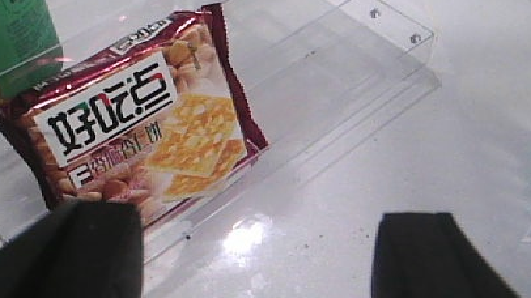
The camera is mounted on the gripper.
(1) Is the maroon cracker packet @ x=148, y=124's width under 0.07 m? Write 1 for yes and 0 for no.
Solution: 0
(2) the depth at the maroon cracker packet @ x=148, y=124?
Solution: Roughly 37.9 cm from the viewpoint.
